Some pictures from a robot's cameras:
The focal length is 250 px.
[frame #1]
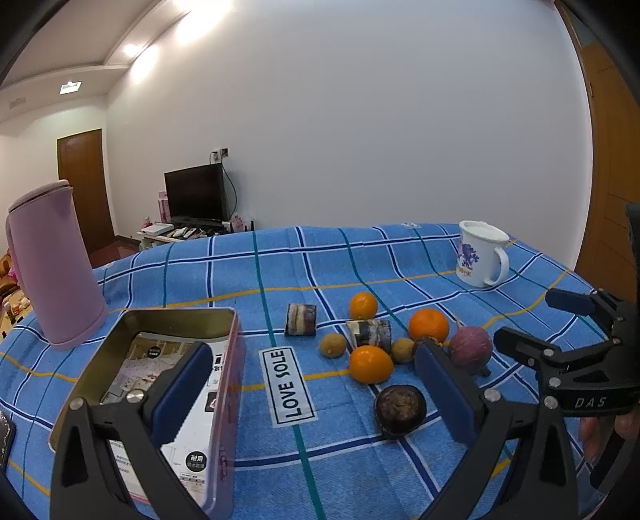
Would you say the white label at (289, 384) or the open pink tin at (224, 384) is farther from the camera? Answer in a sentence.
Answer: The more distant is the white label.
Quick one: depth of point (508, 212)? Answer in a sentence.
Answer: It's roughly 97.3 cm from the lens.
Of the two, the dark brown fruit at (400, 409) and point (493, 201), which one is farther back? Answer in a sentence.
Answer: Point (493, 201) is deeper.
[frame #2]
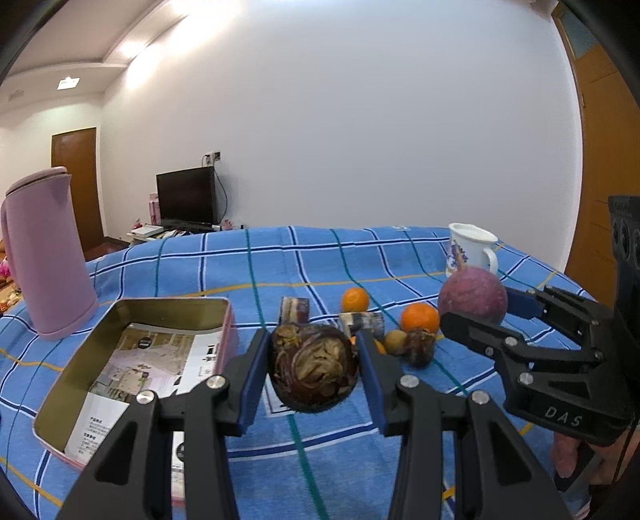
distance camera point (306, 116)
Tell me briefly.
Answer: Looks like 126.3 cm.
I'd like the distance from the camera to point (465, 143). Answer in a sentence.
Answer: The depth is 97.2 cm.
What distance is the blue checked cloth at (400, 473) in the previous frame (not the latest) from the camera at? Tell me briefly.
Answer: Close to 12.3 cm.
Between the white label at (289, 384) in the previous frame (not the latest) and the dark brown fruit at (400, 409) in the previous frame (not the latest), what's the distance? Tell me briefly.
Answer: Roughly 10.2 cm.
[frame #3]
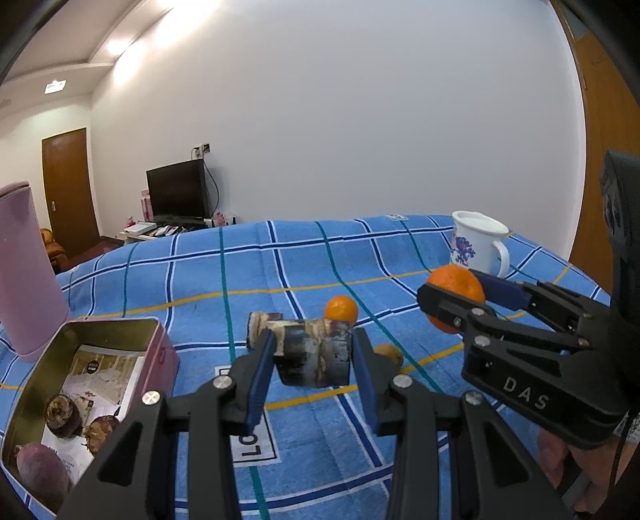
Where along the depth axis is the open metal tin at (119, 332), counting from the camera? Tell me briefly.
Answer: Roughly 18.3 cm from the viewpoint.
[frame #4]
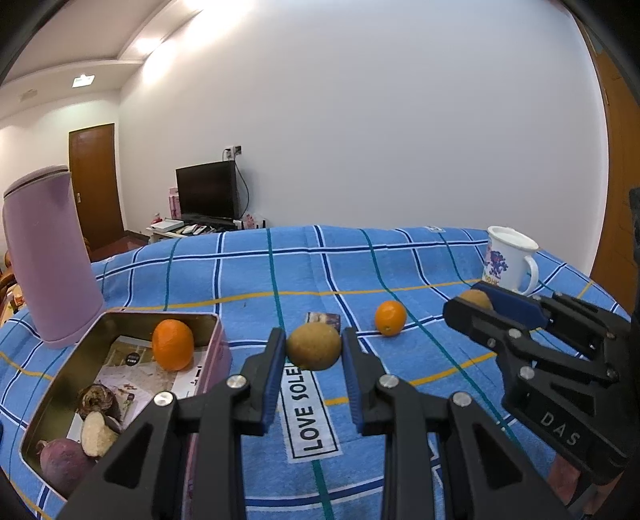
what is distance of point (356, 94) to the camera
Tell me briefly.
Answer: Somewhere near 108.8 cm.
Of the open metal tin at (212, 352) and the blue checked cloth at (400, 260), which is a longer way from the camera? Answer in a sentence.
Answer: The blue checked cloth is the more distant one.
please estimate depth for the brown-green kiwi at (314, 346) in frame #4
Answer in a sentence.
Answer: I'd say 10.8 cm.
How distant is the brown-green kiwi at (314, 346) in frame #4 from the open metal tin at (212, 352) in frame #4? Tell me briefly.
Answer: Roughly 10.1 cm.
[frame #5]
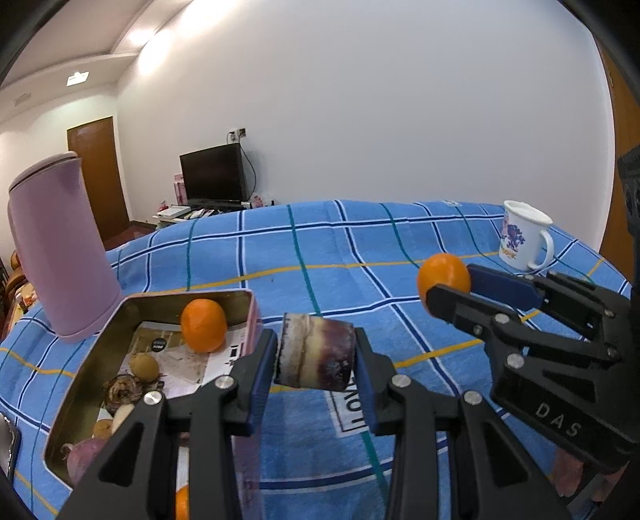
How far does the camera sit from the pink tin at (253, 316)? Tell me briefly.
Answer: Roughly 18.3 cm from the viewpoint.
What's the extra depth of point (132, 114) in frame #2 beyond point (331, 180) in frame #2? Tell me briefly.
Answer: Approximately 48.0 cm.
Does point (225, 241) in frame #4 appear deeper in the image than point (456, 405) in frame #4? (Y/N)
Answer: Y
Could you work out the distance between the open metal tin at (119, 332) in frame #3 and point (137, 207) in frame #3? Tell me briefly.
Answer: Somewhere around 274.9 cm.
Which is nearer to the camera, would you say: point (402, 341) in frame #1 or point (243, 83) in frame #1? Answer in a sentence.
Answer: Point (402, 341) in frame #1 is closer.
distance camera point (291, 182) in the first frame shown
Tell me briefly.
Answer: Maybe 148.5 cm.
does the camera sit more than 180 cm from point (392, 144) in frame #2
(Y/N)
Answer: N
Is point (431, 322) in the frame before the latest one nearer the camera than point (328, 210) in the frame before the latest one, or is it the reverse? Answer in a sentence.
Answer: Point (431, 322) in the frame before the latest one is nearer the lens.
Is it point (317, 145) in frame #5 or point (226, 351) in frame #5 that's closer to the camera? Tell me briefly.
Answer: Going with point (226, 351) in frame #5.
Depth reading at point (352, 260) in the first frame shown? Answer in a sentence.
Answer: It's about 40.5 cm away.
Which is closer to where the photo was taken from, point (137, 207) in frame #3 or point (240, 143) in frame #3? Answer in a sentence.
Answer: Point (240, 143) in frame #3 is closer.
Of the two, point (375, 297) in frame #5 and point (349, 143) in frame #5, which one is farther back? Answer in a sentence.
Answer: My answer is point (349, 143) in frame #5.
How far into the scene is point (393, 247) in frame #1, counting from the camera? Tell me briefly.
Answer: About 42.2 cm from the camera.
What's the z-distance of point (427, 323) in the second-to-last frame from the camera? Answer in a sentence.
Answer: The depth is 26.3 cm.
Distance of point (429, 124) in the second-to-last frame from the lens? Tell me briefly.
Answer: 98.4 cm, roughly.
